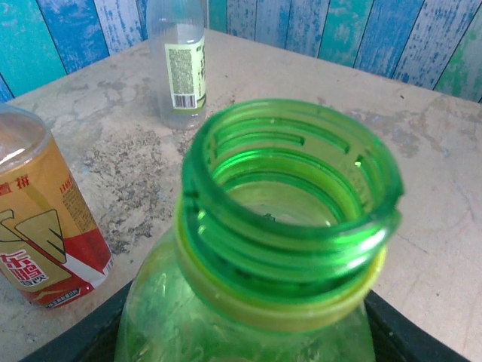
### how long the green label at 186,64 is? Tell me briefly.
0.08m, roughly.

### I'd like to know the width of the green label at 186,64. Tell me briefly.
Close to 0.04m.

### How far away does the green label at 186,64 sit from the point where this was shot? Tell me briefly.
Looks like 0.33m.

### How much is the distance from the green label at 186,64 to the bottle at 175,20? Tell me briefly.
I get 0.05m.

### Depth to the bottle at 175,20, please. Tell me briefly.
That's 0.30m.

